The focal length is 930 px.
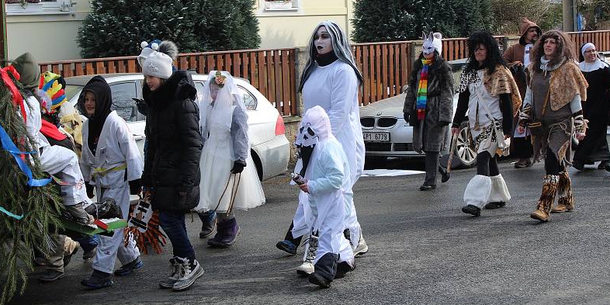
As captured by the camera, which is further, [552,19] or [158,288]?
[552,19]

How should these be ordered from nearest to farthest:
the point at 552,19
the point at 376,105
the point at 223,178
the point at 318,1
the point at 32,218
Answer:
the point at 32,218 → the point at 223,178 → the point at 376,105 → the point at 318,1 → the point at 552,19

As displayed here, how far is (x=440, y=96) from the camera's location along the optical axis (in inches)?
444

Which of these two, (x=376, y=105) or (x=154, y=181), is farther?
(x=376, y=105)

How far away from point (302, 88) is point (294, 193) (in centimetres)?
393

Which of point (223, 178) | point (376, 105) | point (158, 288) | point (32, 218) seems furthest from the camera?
point (376, 105)

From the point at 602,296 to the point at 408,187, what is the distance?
5.40m

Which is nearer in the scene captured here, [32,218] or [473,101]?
[32,218]

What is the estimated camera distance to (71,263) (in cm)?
799

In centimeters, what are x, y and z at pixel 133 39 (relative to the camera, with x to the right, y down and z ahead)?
(-327, -217, 1783)

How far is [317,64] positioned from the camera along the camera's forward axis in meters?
7.66

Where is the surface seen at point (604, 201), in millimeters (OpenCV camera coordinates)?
(3211, 525, 9999)

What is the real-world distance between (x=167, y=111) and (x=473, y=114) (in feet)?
13.0

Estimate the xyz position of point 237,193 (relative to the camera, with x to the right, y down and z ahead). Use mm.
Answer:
(-610, 369, 8367)

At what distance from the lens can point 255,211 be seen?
1030cm

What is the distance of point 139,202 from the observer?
725 cm

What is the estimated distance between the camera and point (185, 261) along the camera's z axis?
6866 mm

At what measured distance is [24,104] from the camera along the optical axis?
6051 millimetres

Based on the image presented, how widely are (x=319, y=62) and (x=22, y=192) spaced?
2779 millimetres

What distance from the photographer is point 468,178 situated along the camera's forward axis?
40.0 ft

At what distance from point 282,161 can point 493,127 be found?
9.55 ft

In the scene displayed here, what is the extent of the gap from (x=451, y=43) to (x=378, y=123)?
5.88 meters

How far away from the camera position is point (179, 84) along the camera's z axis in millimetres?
6797
